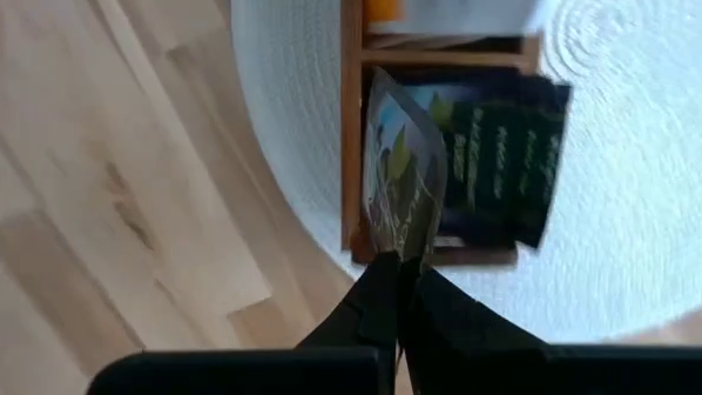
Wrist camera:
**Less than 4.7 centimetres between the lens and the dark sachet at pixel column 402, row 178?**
no

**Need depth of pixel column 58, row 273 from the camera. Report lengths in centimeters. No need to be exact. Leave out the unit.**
23

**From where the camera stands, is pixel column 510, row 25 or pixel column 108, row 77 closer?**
pixel column 510, row 25

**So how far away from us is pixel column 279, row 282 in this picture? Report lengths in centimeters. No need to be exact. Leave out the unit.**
23

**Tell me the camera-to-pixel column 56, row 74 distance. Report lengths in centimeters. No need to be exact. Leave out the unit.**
20

